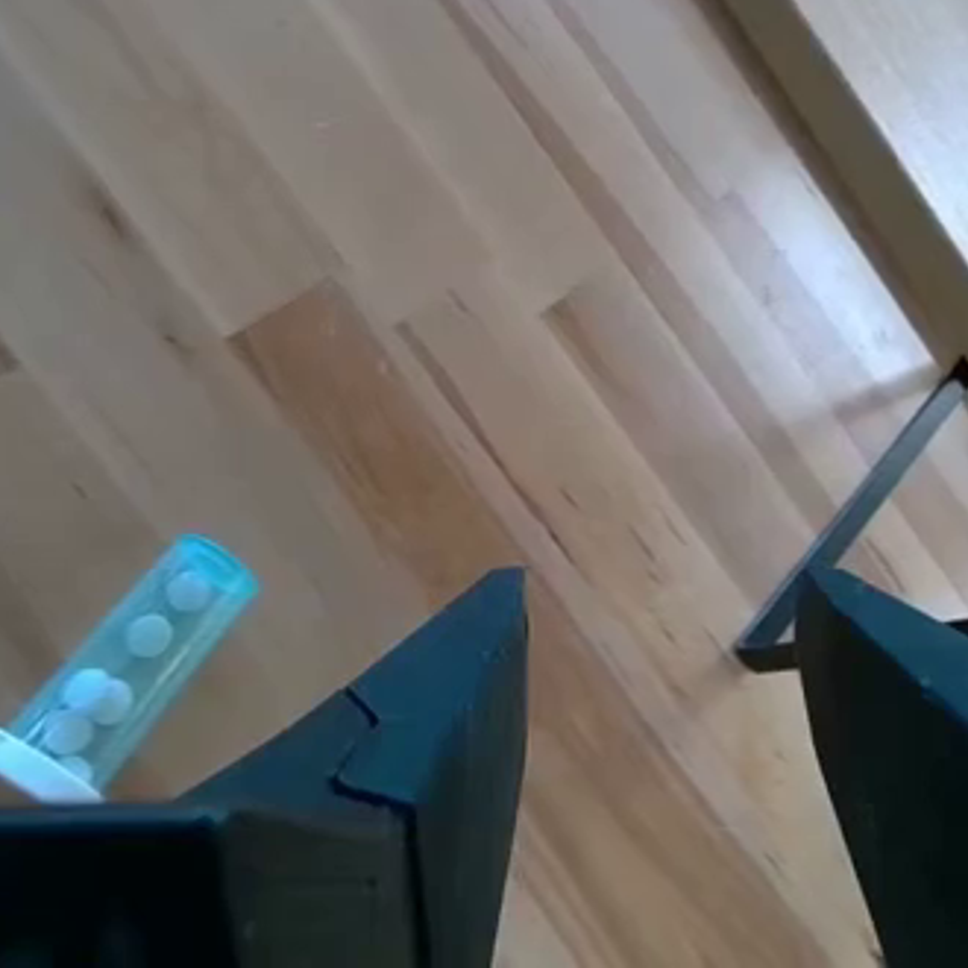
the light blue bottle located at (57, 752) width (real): 2.3 cm.
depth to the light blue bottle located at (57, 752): 20.0 cm.
